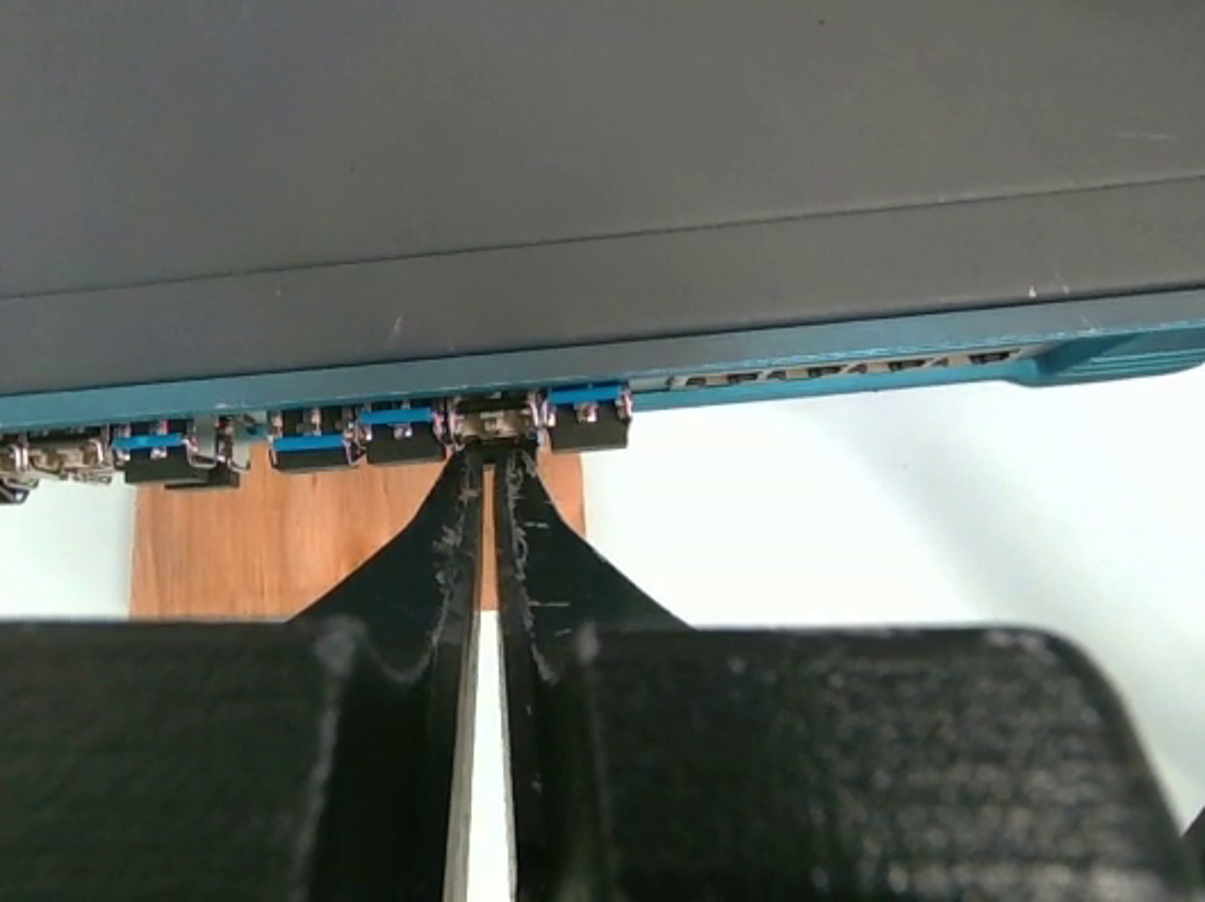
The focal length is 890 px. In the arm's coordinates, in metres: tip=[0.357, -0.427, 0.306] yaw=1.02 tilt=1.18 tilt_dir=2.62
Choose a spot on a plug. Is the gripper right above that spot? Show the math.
Plug: pixel (495, 424)
Spot straight below the gripper: (486, 468)
Offset right in the picture: about 0.002 m
Offset up in the picture: about 0.004 m
Picture right, in the arm's axes = (cos(yaw), sin(yaw)) = (cos(1.02), sin(1.02)) = (0.523, 0.852)
Picture up, in the arm's axes = (-sin(yaw), cos(yaw)) = (-0.852, 0.523)
Move = offset right * picture right + offset up * picture up = 0.002 * (0.523, 0.852) + 0.004 * (-0.852, 0.523) = (-0.002, 0.004) m
Goal = tip + move = (0.357, -0.427) + (-0.002, 0.004) = (0.355, -0.423) m
Distance to move = sqrt((-0.002)^2 + 0.004^2) = 0.004 m
Lined up (within 0.02 m)? 0.004 < 0.02, so yes
